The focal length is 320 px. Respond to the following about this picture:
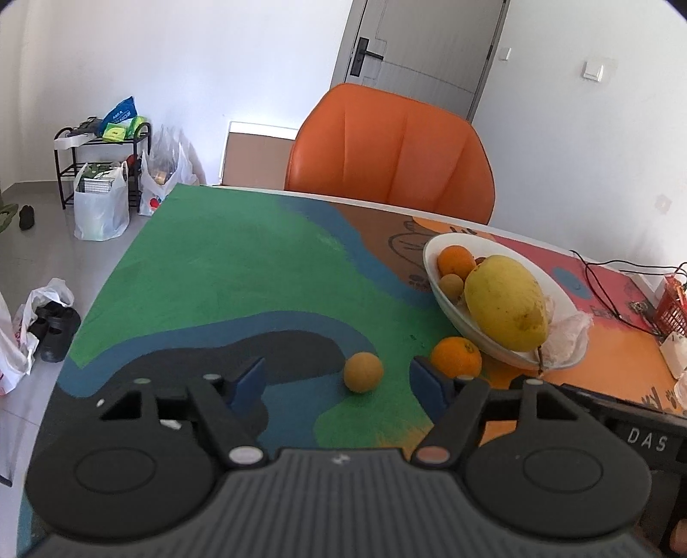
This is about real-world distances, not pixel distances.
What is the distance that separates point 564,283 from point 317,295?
0.43 m

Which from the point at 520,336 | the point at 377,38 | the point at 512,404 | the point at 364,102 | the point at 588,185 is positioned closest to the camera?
the point at 512,404

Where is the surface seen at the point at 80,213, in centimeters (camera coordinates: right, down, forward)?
(-132.1, -37.1, 119.8)

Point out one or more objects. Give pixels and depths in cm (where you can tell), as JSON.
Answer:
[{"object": "orange chair", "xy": [391, 146], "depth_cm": 66.7}, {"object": "white bowl", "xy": [434, 258]}, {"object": "small tan fruit", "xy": [363, 371], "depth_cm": 19.9}, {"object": "painted table", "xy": [223, 266], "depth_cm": 27.7}]

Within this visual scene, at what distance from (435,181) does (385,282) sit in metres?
0.48

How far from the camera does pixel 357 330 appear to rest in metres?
0.26

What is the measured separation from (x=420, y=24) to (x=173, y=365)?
192.2cm

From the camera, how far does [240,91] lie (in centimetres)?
143.7

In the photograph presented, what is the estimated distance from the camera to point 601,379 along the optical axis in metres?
0.27

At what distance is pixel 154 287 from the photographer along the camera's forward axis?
0.770ft

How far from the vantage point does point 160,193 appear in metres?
1.44

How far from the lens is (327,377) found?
213 mm

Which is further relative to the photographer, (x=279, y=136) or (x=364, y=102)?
(x=279, y=136)

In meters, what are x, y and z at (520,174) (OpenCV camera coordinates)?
(0.859, -0.525, 1.269)

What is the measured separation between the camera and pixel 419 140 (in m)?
0.67

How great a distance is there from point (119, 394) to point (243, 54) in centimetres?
180.4

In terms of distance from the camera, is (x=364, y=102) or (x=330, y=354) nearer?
(x=330, y=354)

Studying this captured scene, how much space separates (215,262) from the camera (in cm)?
27.8
